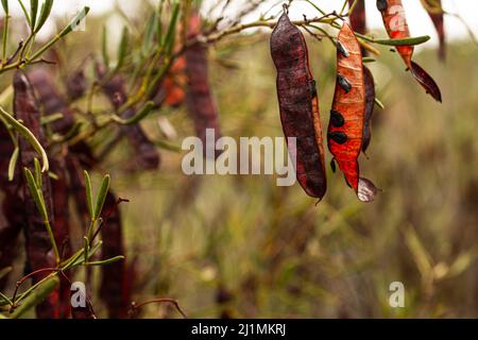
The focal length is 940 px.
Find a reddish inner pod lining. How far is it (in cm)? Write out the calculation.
Pixel: (348, 114)
Edges: (344, 22), (359, 199)
Size in the image = √((359 − 344)² + (199 − 22)²) = 178 px
Real size ≈ 6.9 cm
Depth = focal length × real size / size in the image = 940 × 6.9 / 178 = 36.4 cm
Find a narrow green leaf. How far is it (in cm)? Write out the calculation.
Pixel: (403, 40)
Edges: (370, 40), (429, 38)
Size in the image = √((429 − 370)² + (40 − 38)²) = 59 px
Real size ≈ 2.3 cm
Depth = focal length × real size / size in the image = 940 × 2.3 / 59 = 36.6 cm
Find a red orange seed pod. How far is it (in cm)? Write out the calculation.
Pixel: (299, 104)
Edges: (284, 13), (316, 196)
Size in the image = √((316 − 284)² + (196 − 13)²) = 186 px
Real size ≈ 7.2 cm
Depth = focal length × real size / size in the image = 940 × 7.2 / 186 = 36.4 cm
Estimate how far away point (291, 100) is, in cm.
36.6
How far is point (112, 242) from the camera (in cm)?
46.1
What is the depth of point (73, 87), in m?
0.544
